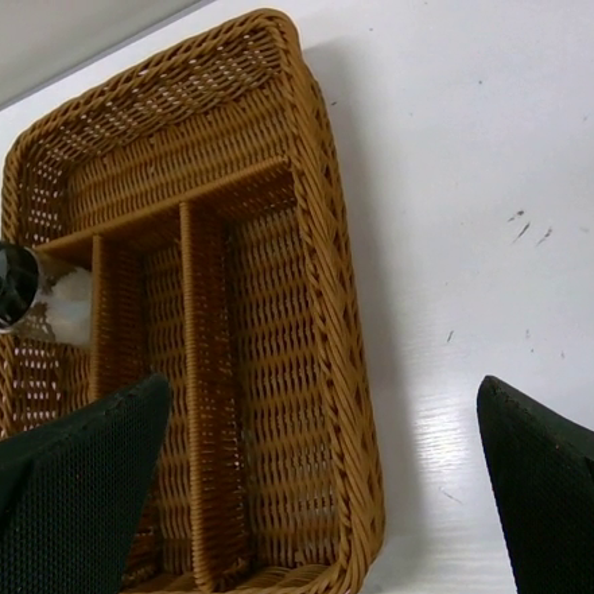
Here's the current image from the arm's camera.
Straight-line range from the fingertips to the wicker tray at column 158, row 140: 39 centimetres.
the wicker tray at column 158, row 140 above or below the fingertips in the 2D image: Above.
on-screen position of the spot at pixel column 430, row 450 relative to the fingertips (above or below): Below.
